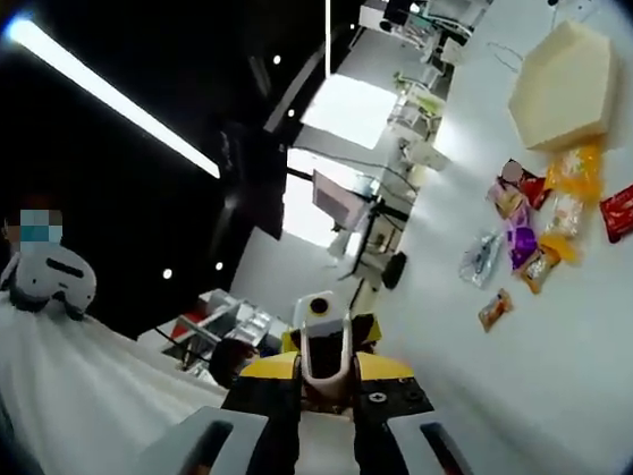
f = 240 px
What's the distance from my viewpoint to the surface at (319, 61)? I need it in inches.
Around 166.7 in.
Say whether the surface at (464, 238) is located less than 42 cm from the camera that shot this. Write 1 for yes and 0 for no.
1
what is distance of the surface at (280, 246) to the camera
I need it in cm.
Around 447.2 cm.
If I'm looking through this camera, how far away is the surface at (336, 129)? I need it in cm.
Around 464.8 cm.
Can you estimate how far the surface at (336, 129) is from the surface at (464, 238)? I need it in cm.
Around 487.9 cm.
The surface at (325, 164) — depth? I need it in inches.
Around 187.6 in.
